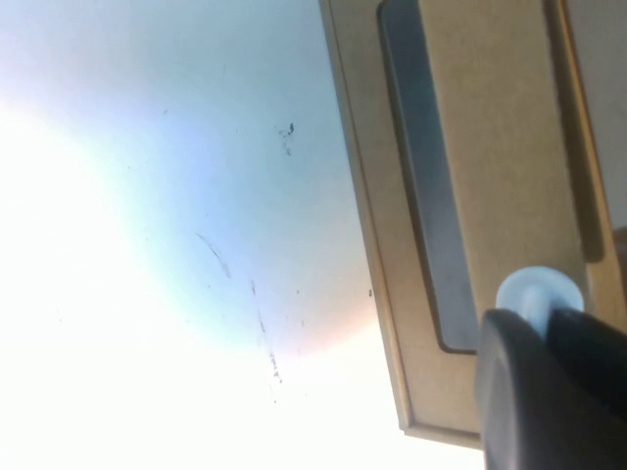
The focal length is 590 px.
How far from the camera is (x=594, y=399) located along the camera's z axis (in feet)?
0.232

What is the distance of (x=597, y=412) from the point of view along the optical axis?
65 mm

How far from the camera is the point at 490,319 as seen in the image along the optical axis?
11.5cm

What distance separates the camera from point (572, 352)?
0.304 feet

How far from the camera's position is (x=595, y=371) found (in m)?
0.085

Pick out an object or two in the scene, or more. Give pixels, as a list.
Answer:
- small white round knob (534,288)
